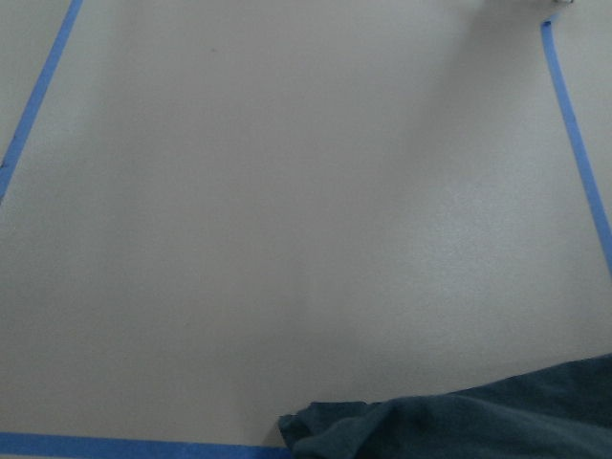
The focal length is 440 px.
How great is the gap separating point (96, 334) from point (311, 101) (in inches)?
8.49

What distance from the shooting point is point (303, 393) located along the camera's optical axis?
0.24 meters

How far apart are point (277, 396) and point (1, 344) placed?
0.16 metres

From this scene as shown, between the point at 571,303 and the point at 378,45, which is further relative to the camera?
the point at 378,45

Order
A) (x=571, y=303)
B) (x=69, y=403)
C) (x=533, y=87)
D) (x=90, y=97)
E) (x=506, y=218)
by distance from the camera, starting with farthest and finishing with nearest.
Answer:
1. (x=533, y=87)
2. (x=90, y=97)
3. (x=506, y=218)
4. (x=571, y=303)
5. (x=69, y=403)

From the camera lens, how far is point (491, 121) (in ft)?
1.10

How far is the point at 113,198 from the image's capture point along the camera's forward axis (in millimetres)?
290

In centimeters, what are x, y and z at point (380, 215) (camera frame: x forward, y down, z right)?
(29.5, -1.1, 4.9)

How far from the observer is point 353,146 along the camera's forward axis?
0.32 metres

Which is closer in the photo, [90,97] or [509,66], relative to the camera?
[90,97]

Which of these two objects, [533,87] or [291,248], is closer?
[291,248]

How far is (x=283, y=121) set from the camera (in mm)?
326

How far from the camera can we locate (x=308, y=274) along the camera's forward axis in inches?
10.77

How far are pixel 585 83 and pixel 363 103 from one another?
0.18 metres

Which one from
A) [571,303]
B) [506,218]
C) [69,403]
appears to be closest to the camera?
[69,403]

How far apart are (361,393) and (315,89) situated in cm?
22.2

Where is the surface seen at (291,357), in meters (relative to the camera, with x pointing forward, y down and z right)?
(0.251, 0.071, -0.009)

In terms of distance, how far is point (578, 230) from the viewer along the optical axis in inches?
11.70

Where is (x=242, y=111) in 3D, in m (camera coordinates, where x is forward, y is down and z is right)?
(0.329, -0.089, -0.047)

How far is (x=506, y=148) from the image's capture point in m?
0.33

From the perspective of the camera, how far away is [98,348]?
248 mm

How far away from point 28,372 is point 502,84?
0.38m

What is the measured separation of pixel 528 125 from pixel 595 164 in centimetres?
5.5
